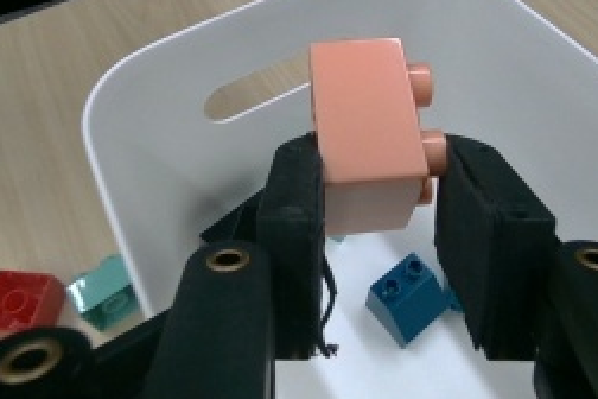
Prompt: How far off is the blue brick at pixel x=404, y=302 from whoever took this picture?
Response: Measured from the camera, the blue brick at pixel x=404, y=302 is 256 mm away.

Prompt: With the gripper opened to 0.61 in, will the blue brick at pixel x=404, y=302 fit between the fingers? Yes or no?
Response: no

